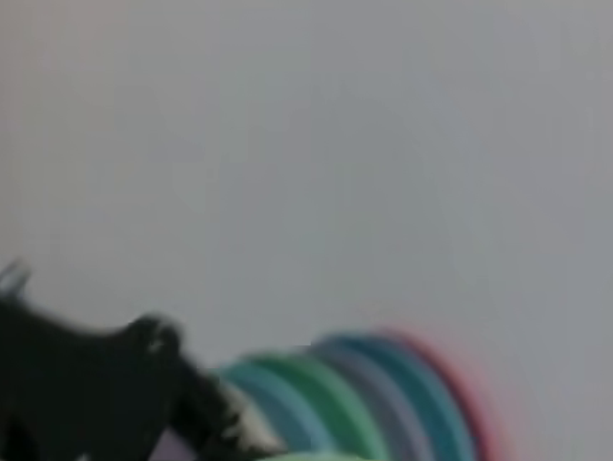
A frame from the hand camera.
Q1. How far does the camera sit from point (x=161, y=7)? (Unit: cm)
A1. About 73.8 centimeters

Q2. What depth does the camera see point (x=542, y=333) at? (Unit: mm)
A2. About 521 millimeters

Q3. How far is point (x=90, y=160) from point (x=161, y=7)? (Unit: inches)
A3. About 7.4 inches

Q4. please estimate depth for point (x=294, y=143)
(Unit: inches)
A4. About 25.5 inches

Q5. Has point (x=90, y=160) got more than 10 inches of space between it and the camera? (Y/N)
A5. Y

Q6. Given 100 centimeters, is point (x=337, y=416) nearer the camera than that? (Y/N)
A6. Y

